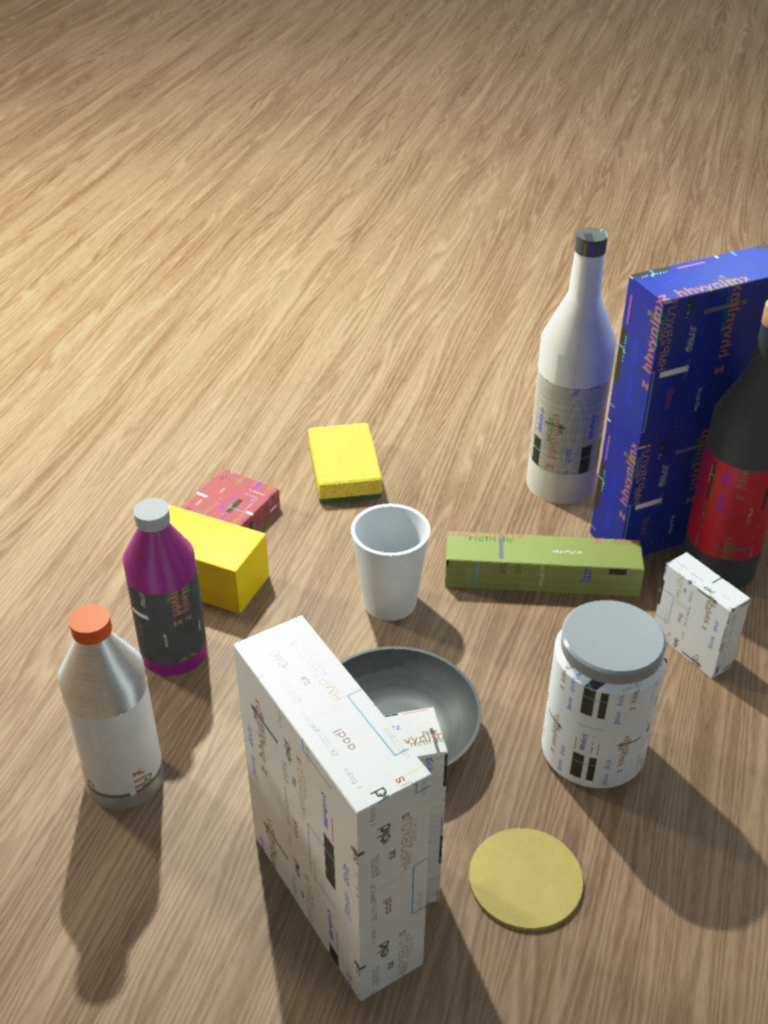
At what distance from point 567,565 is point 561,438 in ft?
0.496

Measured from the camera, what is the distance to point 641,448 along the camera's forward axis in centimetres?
109.3

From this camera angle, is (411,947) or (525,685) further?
(525,685)

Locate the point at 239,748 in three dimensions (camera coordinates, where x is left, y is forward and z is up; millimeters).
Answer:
(125, 1001, -205)

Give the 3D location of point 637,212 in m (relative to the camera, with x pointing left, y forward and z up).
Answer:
(-0.401, 1.826, 0.474)

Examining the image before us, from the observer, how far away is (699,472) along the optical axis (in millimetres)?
1151

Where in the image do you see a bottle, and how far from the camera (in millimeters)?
(110, 712), 878 millimeters

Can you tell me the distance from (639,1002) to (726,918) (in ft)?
0.335

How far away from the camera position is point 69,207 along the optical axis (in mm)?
1834

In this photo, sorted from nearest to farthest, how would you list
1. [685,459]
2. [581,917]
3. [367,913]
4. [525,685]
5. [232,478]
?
1. [367,913]
2. [581,917]
3. [525,685]
4. [685,459]
5. [232,478]

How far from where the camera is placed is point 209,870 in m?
0.908

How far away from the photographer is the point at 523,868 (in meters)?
0.906

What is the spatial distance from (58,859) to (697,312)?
0.707 metres

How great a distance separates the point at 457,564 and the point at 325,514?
0.181m

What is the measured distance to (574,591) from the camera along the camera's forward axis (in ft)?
3.774

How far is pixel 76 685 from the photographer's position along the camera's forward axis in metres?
0.868

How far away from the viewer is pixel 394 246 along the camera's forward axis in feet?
5.686

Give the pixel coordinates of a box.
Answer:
(336, 803)

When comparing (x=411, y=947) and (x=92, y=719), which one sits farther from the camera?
(x=92, y=719)
